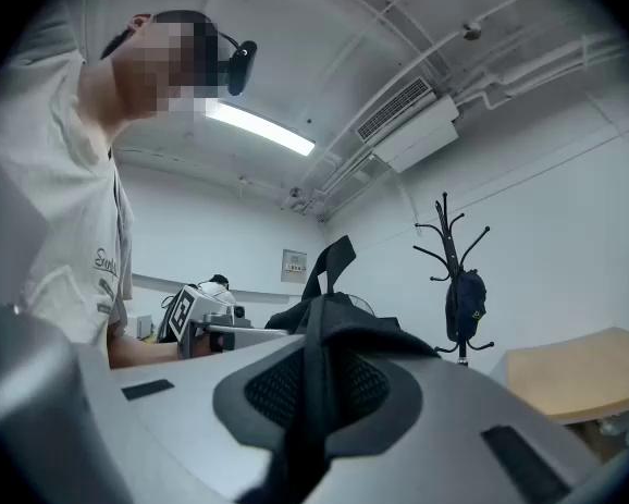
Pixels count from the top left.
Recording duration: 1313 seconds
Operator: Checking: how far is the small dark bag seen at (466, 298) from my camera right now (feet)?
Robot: around 1.6ft
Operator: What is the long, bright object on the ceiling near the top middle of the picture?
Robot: A ceiling light
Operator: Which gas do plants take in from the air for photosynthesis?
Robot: Carbon dioxide
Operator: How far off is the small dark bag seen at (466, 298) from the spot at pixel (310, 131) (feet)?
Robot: around 7.8ft
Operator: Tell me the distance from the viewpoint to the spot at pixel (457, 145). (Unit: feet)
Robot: around 4.3ft
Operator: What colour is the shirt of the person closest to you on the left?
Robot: White or off-white
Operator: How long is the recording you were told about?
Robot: The recording is 1313 seconds long.
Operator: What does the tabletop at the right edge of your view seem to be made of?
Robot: It seems to be made of wood or a wood-look material.
